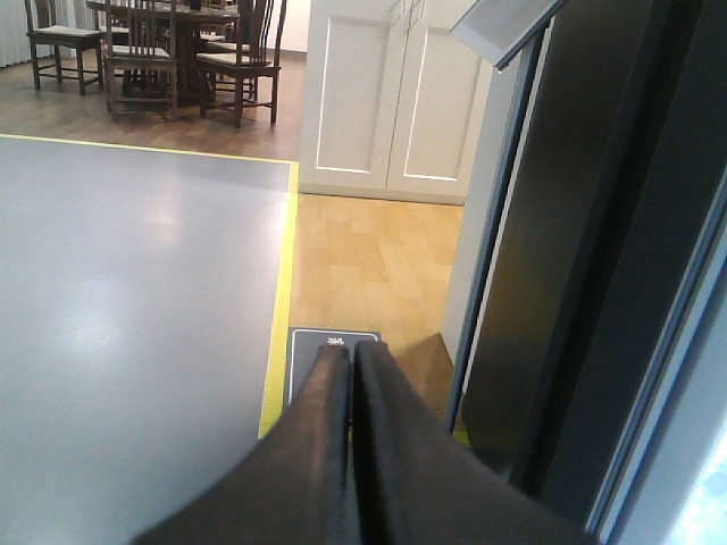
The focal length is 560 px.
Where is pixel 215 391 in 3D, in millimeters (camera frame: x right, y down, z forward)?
(-363, 376, 1553)

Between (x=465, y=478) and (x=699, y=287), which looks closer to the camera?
(x=465, y=478)

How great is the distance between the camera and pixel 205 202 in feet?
9.062

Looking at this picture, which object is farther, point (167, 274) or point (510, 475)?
point (167, 274)

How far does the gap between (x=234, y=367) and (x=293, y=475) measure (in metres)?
1.638

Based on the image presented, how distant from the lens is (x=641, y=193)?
12.82 inches

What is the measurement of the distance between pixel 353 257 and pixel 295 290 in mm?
373

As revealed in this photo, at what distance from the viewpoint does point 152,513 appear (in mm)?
1203

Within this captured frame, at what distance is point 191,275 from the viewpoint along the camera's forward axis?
6.872 feet

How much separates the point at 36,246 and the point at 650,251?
7.649 feet

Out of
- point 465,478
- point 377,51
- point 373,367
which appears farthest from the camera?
point 377,51

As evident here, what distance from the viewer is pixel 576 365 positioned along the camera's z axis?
384 millimetres

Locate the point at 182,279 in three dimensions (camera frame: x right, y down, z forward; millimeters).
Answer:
(-604, 92, 2062)

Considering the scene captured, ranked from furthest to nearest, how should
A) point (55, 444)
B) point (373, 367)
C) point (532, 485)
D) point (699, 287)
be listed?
point (55, 444) → point (532, 485) → point (699, 287) → point (373, 367)

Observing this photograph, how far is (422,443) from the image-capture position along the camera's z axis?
0.262ft

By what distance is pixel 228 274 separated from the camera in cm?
212.7

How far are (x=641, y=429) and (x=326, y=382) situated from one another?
1.097ft

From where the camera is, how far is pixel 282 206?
279.5 cm

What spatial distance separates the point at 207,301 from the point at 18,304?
0.594 m

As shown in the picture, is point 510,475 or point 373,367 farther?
point 510,475

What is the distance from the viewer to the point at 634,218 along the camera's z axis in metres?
0.331

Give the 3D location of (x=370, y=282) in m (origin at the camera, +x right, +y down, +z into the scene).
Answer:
(0.094, 0.108, 2.188)

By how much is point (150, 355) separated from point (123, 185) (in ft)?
4.834
